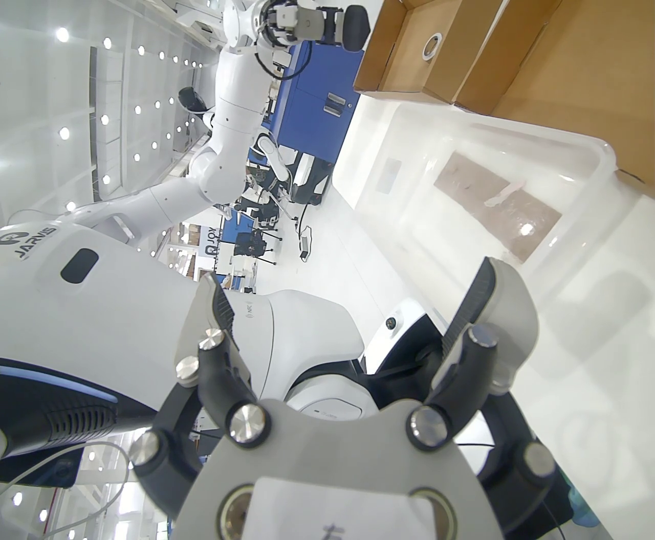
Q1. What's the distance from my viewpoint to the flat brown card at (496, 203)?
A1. Close to 310 mm.

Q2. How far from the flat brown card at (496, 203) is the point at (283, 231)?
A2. About 3393 mm, straight-line.

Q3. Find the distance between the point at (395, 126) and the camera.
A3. About 377 mm from the camera.

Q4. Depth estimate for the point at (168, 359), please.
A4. 296 mm from the camera.

